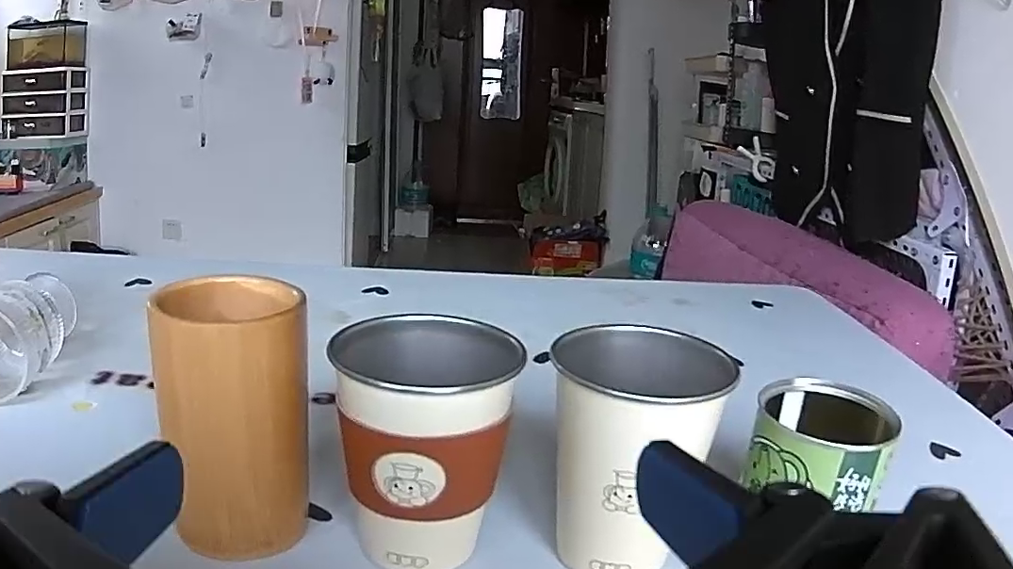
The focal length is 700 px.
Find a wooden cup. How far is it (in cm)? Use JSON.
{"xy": [224, 340], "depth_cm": 26.2}
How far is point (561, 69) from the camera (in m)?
4.371
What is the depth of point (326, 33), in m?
2.460
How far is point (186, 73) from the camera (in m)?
2.519
